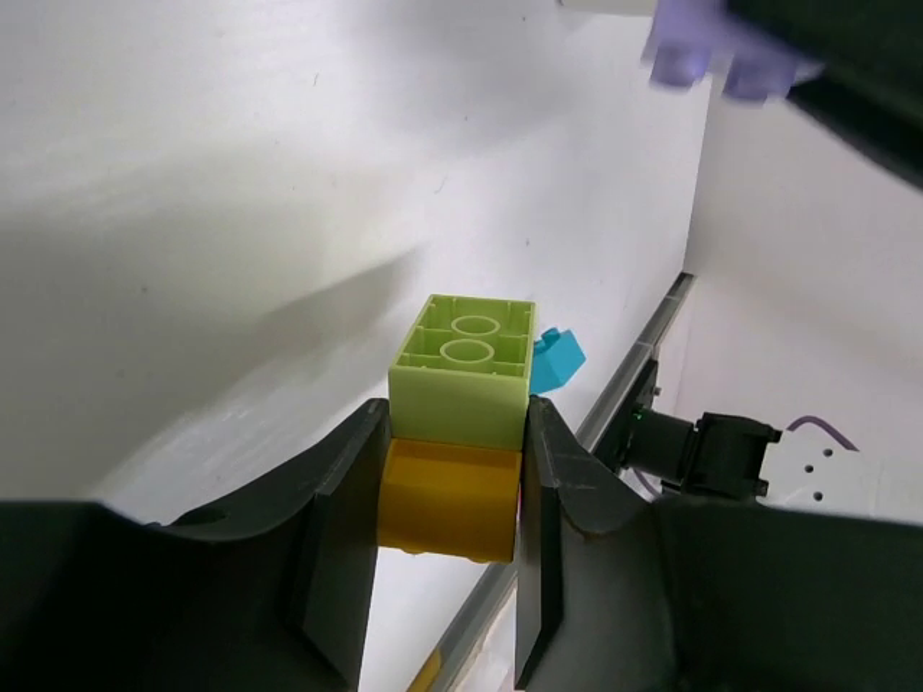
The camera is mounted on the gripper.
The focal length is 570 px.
Suppose a bug flipped the camera feed horizontally. Would the purple lego @ 697,39 then show up to the right or left of the lime brick @ 459,374?
[1] left [2] right
=> 1
If a tracker's offset is estimated x minus true x (rightward positive), and it put the estimate on the lime brick @ 459,374 when the truth was the purple lego @ 697,39, is the offset positive or negative?
[1] positive [2] negative
=> 2
